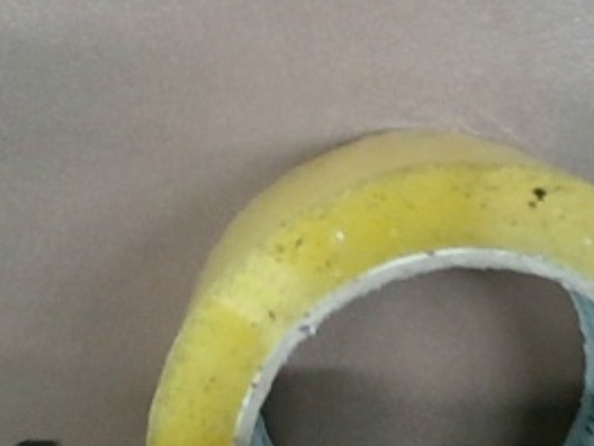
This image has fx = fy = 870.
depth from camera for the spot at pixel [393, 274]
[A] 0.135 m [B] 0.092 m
A
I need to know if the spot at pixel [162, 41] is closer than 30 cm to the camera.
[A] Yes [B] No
A
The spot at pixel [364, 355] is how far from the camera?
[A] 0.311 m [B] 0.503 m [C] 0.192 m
C
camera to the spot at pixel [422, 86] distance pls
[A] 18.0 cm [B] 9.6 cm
A
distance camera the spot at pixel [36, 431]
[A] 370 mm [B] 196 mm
B
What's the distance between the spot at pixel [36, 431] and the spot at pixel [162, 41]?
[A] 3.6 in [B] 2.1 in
A
